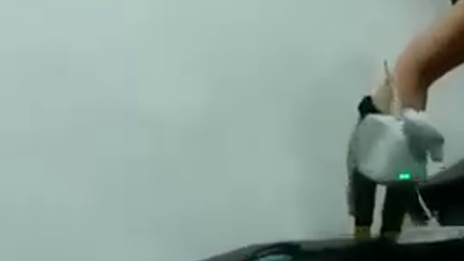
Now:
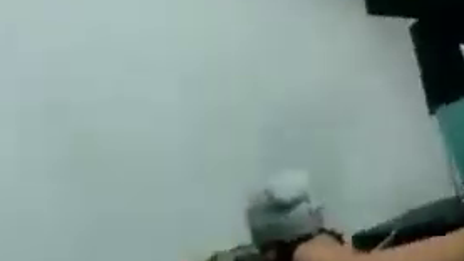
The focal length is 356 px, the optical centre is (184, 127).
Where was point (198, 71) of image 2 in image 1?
[228, 29]
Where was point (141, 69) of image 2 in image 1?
[168, 33]
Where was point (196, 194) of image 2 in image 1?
[239, 156]
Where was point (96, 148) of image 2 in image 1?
[129, 118]
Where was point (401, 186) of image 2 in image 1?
[447, 134]
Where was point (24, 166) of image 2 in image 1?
[56, 145]
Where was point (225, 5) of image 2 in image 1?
out of view
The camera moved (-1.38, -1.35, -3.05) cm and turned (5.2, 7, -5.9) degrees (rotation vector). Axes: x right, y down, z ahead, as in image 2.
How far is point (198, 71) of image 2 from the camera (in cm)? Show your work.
In image 1: (228, 29)
Lens distortion: small
Without the rotation = (228, 29) rotated by (-5.2, -7, 5.9) degrees = (192, 66)
Parallax in x = 192 − 198 = -6 px, too small to triangulate
Depth by eye ≈ 94.7 cm
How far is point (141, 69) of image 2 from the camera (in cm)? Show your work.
In image 1: (168, 33)
Lens distortion: small
Without the rotation = (168, 33) rotated by (-5.2, -7, 5.9) degrees = (133, 63)
Parallax in x = 133 − 141 = -8 px, too small to triangulate
Depth by eye ≈ 84.2 cm
